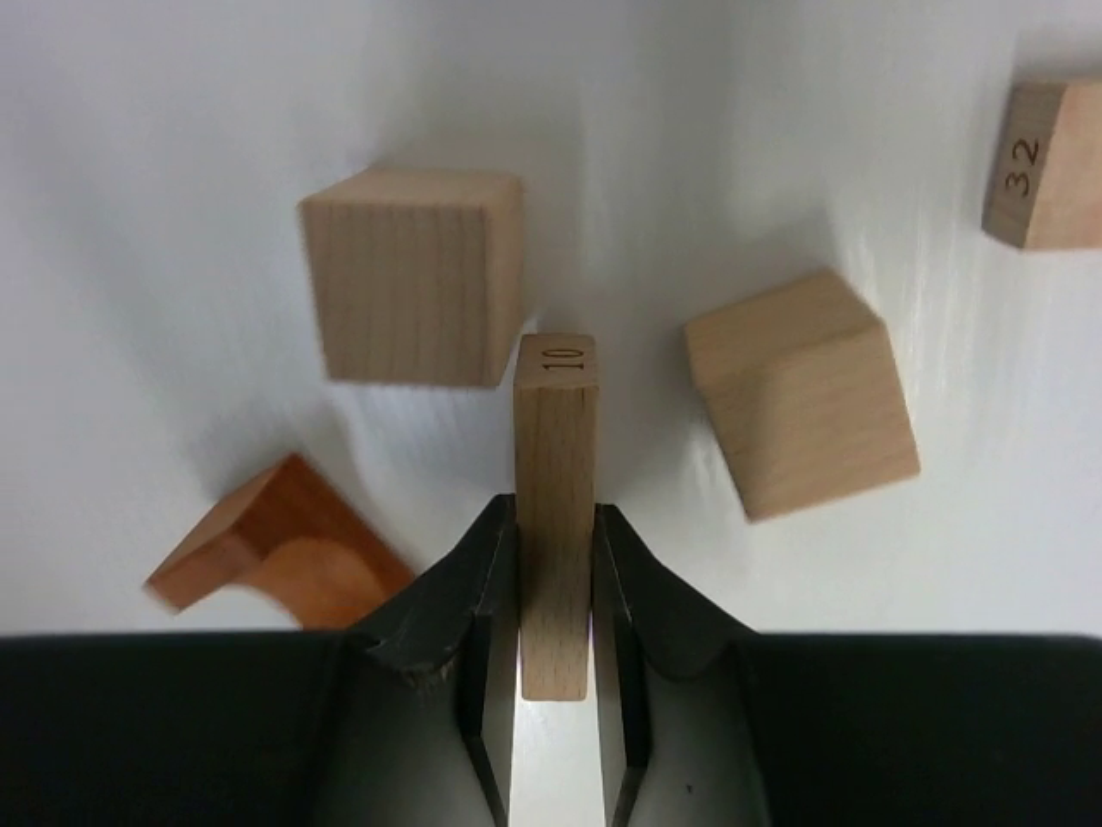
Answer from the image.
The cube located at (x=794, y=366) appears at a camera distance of 105 millimeters.
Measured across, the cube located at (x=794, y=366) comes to 29 millimeters.
